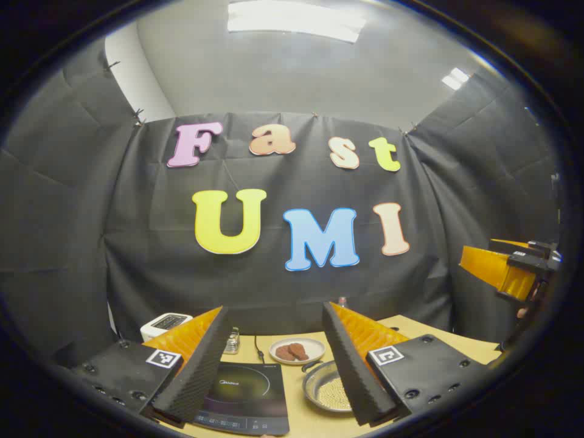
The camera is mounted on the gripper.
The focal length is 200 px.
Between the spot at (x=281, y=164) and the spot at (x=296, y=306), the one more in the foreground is the spot at (x=296, y=306).
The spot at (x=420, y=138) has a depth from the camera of one hundred twenty-three centimetres.
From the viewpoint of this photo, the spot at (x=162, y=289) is seventy centimetres away.
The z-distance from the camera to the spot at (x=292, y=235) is ninety-one centimetres.
